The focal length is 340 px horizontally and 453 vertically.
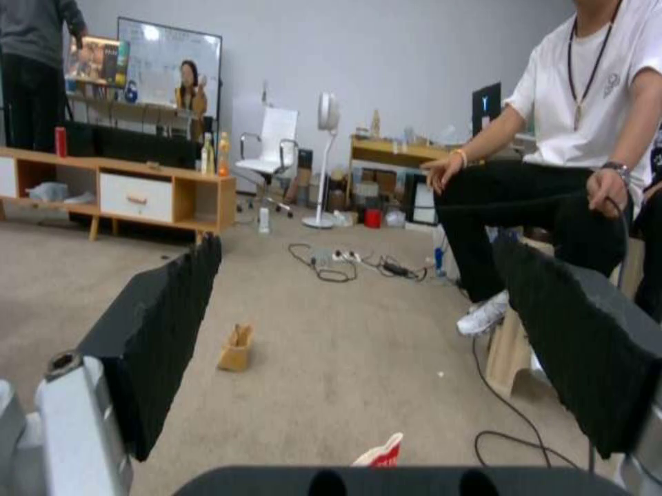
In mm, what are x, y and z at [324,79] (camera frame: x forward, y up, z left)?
(4650, 1735, 143)

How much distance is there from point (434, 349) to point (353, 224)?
2.35 metres

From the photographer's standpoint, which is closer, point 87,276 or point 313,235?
point 87,276

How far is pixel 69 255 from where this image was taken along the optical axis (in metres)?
1.78

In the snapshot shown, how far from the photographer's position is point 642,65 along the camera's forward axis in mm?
968

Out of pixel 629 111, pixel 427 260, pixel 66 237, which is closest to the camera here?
pixel 629 111

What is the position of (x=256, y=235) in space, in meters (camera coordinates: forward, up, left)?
(2.744, 0.061, 0.638)

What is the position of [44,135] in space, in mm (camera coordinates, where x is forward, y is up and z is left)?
(2374, 591, 2084)

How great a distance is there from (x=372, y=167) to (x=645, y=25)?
11.947ft

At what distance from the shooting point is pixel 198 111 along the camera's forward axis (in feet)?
11.81

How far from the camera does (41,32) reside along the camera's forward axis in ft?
7.78

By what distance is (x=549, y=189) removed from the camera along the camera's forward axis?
45.90 inches

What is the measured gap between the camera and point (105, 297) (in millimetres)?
1420

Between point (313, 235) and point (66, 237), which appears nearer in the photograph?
point (66, 237)

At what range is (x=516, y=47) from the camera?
4646 millimetres

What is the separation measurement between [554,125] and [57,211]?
3.21 m

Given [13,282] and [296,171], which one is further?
[296,171]

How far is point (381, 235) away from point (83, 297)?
256.5cm

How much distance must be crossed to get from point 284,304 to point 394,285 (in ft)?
2.58

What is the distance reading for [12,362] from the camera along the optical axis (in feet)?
3.22

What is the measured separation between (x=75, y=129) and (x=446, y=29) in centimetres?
438.6

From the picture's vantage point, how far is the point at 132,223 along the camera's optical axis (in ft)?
7.79

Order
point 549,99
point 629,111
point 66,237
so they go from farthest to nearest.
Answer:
point 66,237 > point 549,99 > point 629,111
